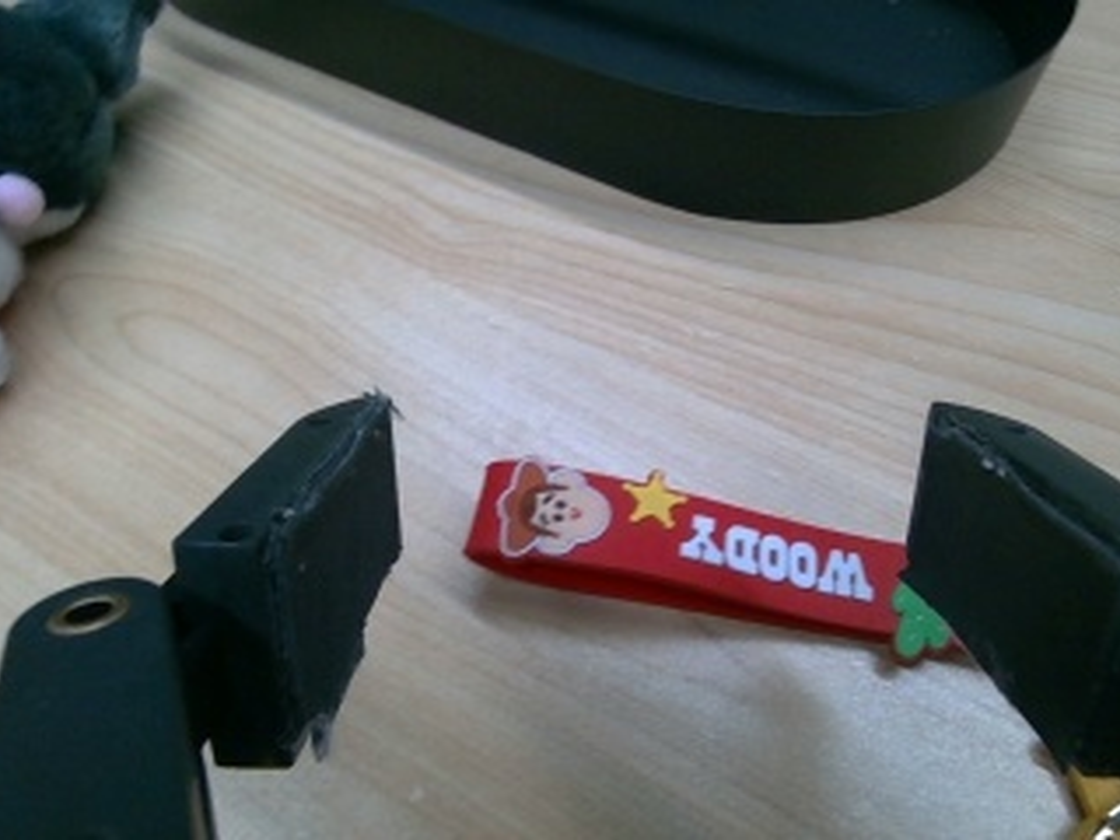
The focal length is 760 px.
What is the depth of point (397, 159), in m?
0.195
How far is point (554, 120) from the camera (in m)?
0.183
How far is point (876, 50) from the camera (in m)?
0.222
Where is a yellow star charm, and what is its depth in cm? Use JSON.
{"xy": [656, 498], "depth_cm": 12.5}
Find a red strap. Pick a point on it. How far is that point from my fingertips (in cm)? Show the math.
Where the fingertips would meet: at (650, 464), depth ≈ 11.2 cm
Red strap: at (582, 533), depth ≈ 12.0 cm
Ahead = object depth − fingertip depth = 12.0 − 11.2 = 0.8 cm
Right of the fingertips ≈ -1.0 cm
Down from the fingertips ≈ 1.2 cm
Straight-line distance = √(ahead² + right² + down²) = √(0.8² + (-1.0)² + 1.2²) = 1.8 cm
